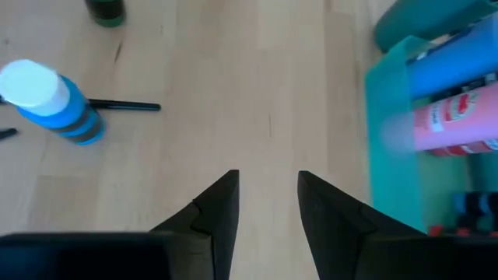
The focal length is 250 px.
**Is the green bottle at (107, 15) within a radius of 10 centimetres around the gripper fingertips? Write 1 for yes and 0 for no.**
0

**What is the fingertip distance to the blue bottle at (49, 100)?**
My estimate: 0.130 metres.

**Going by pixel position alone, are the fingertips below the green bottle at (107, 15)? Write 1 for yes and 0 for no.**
1.

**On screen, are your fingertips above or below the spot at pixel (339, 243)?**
In the 2D image, the fingertips are above the spot at pixel (339, 243).

